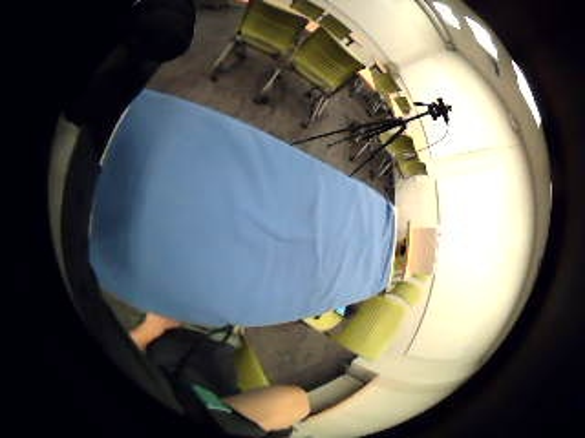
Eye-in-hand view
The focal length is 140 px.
In this photo, of the point at (178, 241) and the point at (264, 112), the more distant one is the point at (264, 112).
Measured from the camera, the point at (319, 323) is 29.3 inches away.
The point at (399, 150) is at a depth of 52.0 inches.
The estimated depth of the point at (275, 208) from the camera is 12.2 inches.
